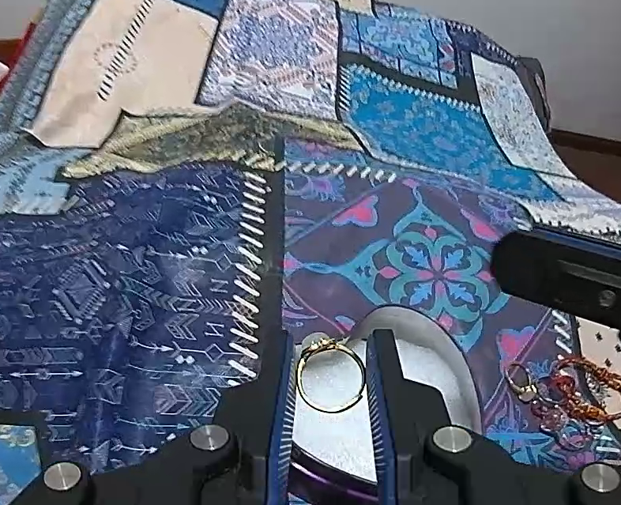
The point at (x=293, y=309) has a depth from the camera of 0.26m.
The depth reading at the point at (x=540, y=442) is 0.23m.
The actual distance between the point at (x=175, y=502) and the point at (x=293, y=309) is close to 0.19m.
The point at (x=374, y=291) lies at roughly 0.28m from the camera.
